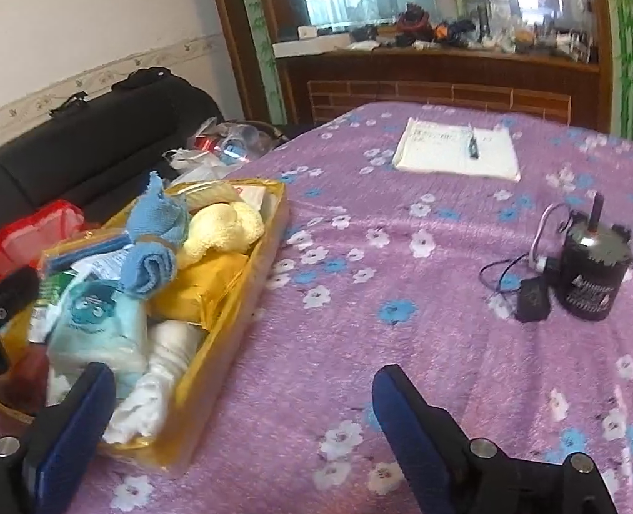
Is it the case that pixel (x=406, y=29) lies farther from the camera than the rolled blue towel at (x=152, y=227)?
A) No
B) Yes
B) Yes

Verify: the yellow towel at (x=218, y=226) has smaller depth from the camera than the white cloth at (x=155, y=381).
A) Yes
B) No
B) No

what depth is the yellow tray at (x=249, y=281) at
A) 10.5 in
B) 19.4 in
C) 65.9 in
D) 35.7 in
A) 10.5 in

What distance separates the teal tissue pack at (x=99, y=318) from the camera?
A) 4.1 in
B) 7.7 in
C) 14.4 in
B) 7.7 in

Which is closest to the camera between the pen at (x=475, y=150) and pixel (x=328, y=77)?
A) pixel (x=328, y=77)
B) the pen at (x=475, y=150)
B) the pen at (x=475, y=150)

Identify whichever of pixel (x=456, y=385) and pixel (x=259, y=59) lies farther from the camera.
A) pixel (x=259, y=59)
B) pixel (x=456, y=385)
A) pixel (x=259, y=59)

